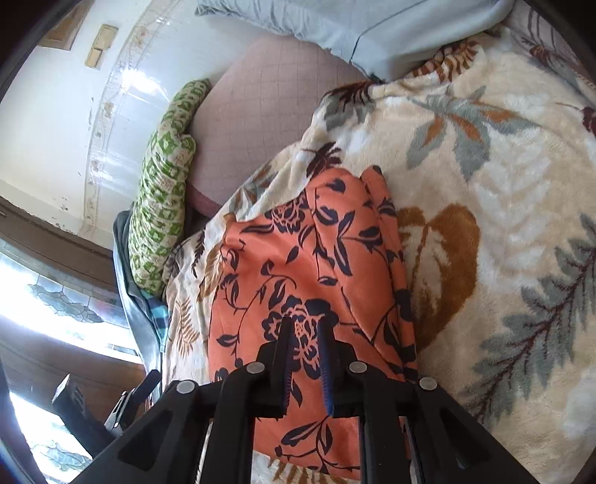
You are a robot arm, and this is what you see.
the garment near x=298, y=268 depth (from camera) = 20.2 centimetres
the surface at x=120, y=376 depth (from camera) = 79.8 centimetres
the surface at x=248, y=292 depth (from camera) = 23.0 centimetres
